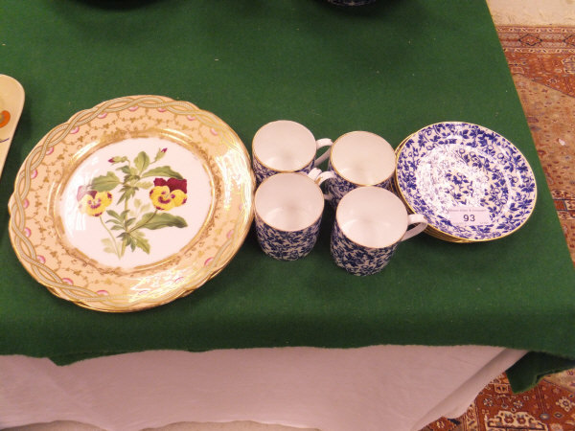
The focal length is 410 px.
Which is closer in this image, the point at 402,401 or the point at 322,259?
the point at 322,259

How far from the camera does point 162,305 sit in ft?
1.65

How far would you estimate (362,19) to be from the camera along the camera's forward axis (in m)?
0.78

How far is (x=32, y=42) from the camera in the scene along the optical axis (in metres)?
0.73

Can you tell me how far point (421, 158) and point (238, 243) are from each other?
30 centimetres

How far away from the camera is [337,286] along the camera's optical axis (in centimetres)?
54

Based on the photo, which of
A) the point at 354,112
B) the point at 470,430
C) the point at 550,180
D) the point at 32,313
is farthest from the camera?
the point at 550,180

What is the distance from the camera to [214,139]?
592 mm

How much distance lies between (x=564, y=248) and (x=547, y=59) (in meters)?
1.36

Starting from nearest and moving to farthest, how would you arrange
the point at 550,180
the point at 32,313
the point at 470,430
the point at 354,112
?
the point at 32,313, the point at 354,112, the point at 470,430, the point at 550,180

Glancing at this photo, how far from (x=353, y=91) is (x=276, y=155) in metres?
0.20

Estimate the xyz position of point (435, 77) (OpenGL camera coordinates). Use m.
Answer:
(0.26, 0.24, -0.72)

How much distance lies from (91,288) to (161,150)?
0.70ft

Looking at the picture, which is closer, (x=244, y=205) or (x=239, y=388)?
(x=244, y=205)

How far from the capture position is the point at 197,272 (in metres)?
0.50

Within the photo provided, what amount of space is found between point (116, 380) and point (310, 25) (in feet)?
2.41

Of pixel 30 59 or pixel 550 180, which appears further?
pixel 550 180

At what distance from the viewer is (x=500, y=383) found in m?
1.06

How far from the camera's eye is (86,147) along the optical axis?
0.59m

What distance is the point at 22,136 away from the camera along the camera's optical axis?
2.07ft

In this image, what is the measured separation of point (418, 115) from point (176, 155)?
1.29ft

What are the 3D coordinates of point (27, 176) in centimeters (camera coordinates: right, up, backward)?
(-35, 5, -55)

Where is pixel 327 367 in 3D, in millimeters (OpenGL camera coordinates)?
(67, -256, -695)
